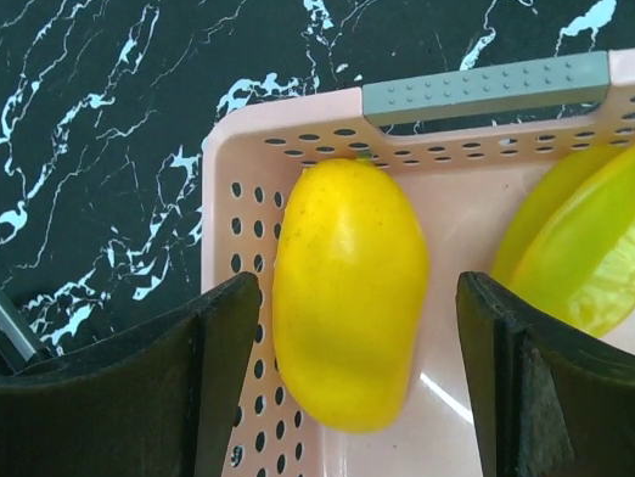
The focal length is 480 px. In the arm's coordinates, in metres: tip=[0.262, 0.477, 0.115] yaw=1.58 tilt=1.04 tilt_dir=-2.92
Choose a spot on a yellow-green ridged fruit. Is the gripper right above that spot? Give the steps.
Yellow-green ridged fruit: pixel (601, 240)
Going straight down, the gripper lands at: (394, 280)
Gap right in the image ~ 0.075 m
Gap up in the image ~ 0.013 m
Image right, in the arm's axes = (cos(yaw), sin(yaw)) = (cos(1.58), sin(1.58)) = (-0.009, 1.000)
Image up, in the arm's axes = (-sin(yaw), cos(yaw)) = (-1.000, -0.009)
Move = gap right * image right + gap up * image up = 0.075 * (-0.009, 1.000) + 0.013 * (-1.000, -0.009) = (-0.014, 0.075) m
New position = tip + move = (0.262, 0.477) + (-0.014, 0.075) = (0.248, 0.552) m
Distance to move = sqrt((-0.014)**2 + 0.075**2) = 0.076 m
Lined up (within 0.02 m)? 0.076 >= 0.02, so no
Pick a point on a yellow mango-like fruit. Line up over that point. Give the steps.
Yellow mango-like fruit: pixel (349, 288)
Going straight down, the gripper lands at: (394, 280)
Gap right in the image ~ -0.015 m
Gap up in the image ~ -0.004 m
Image right, in the arm's axes = (cos(yaw), sin(yaw)) = (cos(1.58), sin(1.58)) = (-0.009, 1.000)
Image up, in the arm's axes = (-sin(yaw), cos(yaw)) = (-1.000, -0.009)
Move = gap right * image right + gap up * image up = -0.015 * (-0.009, 1.000) + (-0.004) * (-1.000, -0.009) = (0.004, -0.015) m
New position = tip + move = (0.262, 0.477) + (0.004, -0.015) = (0.266, 0.462) m
Distance to move = sqrt(0.004**2 + (-0.015)**2) = 0.016 m
Lined up before the move (within 0.02 m)? 0.016 < 0.02, so yes
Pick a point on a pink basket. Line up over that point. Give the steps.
Pink basket: pixel (249, 235)
Going straight down, the gripper lands at: (394, 280)
Gap right in the image ~ -0.061 m
Gap up in the image ~ 0.019 m
Image right, in the arm's axes = (cos(yaw), sin(yaw)) = (cos(1.58), sin(1.58)) = (-0.009, 1.000)
Image up, in the arm's axes = (-sin(yaw), cos(yaw)) = (-1.000, -0.009)
Move = gap right * image right + gap up * image up = -0.061 * (-0.009, 1.000) + 0.019 * (-1.000, -0.009) = (-0.018, -0.061) m
New position = tip + move = (0.262, 0.477) + (-0.018, -0.061) = (0.244, 0.416) m
Distance to move = sqrt((-0.018)**2 + (-0.061)**2) = 0.064 m
Lined up before the move (within 0.02 m)? 0.064 >= 0.02, so no
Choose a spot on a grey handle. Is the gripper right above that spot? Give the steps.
Grey handle: pixel (488, 89)
Going straight down, the gripper lands at: (394, 280)
Gap right in the image ~ 0.041 m
Gap up in the image ~ 0.059 m
Image right, in the arm's axes = (cos(yaw), sin(yaw)) = (cos(1.58), sin(1.58)) = (-0.009, 1.000)
Image up, in the arm's axes = (-sin(yaw), cos(yaw)) = (-1.000, -0.009)
Move = gap right * image right + gap up * image up = 0.041 * (-0.009, 1.000) + 0.059 * (-1.000, -0.009) = (-0.059, 0.040) m
New position = tip + move = (0.262, 0.477) + (-0.059, 0.040) = (0.203, 0.517) m
Distance to move = sqrt((-0.059)**2 + 0.040**2) = 0.071 m
Lined up (within 0.02 m)? 0.071 >= 0.02, so no
